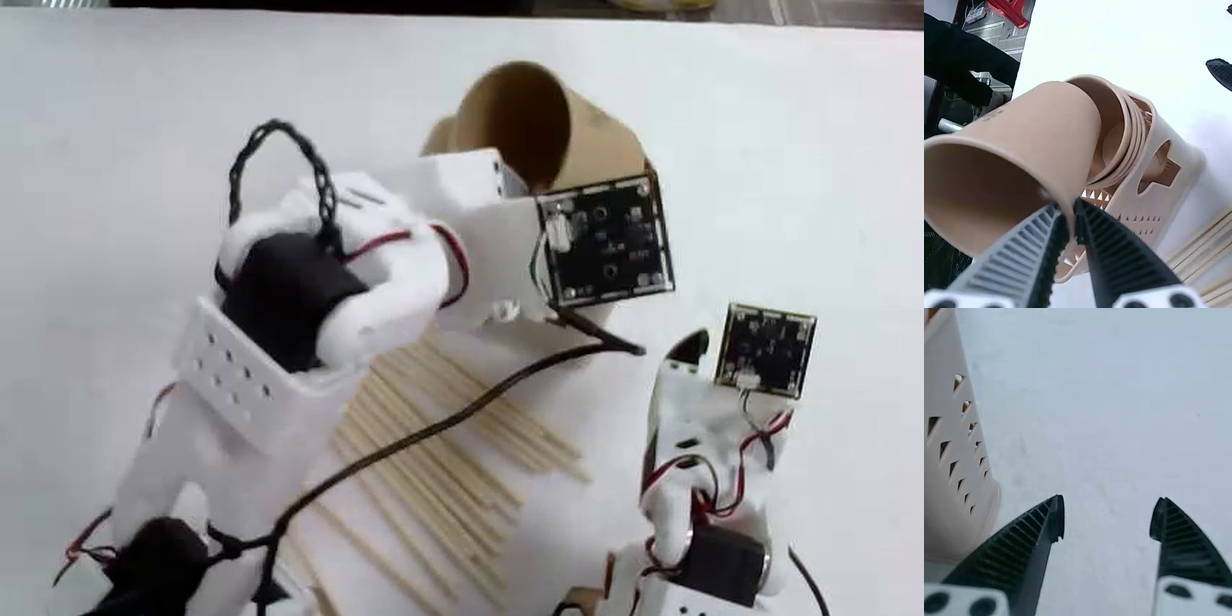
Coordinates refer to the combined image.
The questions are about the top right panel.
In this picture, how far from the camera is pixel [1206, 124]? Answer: approx. 30.4 cm
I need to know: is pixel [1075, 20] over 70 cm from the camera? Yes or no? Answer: no
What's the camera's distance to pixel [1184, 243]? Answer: approx. 30.1 cm
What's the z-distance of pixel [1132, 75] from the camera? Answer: approx. 35.9 cm
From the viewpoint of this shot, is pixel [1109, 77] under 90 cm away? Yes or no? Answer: yes
